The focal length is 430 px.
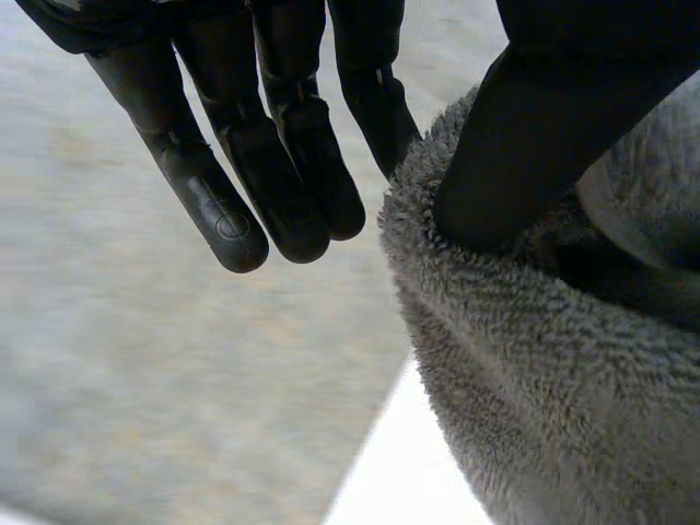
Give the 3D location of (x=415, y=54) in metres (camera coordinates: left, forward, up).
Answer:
(-0.074, 0.495, 0.246)

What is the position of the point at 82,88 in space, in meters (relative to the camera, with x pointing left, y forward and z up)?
(0.258, 0.409, 0.171)

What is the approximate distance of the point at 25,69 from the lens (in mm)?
397

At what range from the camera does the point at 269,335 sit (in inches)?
17.96

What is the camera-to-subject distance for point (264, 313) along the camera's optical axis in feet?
1.491

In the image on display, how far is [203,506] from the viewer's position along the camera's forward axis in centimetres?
44.8

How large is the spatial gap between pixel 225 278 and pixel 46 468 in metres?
0.249

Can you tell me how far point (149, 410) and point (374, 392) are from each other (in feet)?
0.777

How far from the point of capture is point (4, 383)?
0.400 meters

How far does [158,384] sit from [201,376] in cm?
4.3

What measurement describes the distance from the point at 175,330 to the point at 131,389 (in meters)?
0.072

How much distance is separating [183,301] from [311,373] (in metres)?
0.154

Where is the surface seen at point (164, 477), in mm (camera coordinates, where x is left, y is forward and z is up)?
(191, 437, -217)

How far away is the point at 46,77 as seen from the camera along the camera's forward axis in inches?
15.80

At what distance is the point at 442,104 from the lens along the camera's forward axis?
0.503 metres

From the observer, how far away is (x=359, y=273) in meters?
0.480

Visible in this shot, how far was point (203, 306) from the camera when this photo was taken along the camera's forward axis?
0.439 meters

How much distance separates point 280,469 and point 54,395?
23.7 centimetres
